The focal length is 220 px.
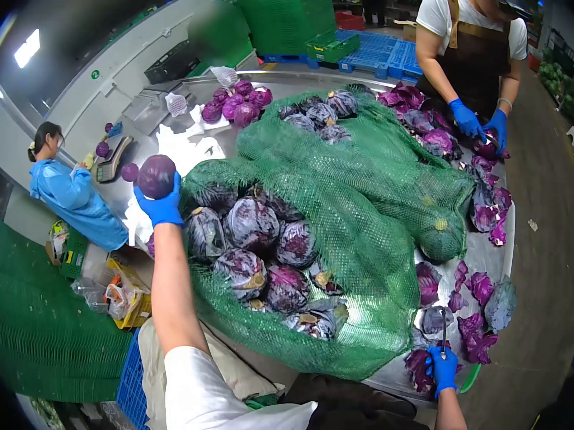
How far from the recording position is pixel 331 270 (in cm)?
46.6

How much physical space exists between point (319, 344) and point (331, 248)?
0.211 meters

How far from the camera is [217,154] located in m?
0.901

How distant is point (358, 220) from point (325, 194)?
0.093 meters

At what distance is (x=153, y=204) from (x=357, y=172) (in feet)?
1.603

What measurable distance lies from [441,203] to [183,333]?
0.626 metres

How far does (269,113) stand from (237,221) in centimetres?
47.9

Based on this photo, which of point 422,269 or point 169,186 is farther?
point 422,269

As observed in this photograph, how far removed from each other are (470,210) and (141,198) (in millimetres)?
871

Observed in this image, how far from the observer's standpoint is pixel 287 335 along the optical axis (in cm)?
39.0

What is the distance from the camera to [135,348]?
126.0 cm

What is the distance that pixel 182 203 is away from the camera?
1.825ft

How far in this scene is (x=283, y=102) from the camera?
0.750 meters

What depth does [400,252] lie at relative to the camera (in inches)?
17.63

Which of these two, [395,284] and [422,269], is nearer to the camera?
[395,284]

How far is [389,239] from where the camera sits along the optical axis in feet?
1.491

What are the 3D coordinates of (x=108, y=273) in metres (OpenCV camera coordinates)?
(-1.800, 0.595, 1.626)

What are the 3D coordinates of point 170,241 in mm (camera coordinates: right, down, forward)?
(-218, 51, 371)

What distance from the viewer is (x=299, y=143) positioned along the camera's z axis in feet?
2.076

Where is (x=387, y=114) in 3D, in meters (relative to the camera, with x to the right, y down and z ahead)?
(0.380, -0.384, 0.714)
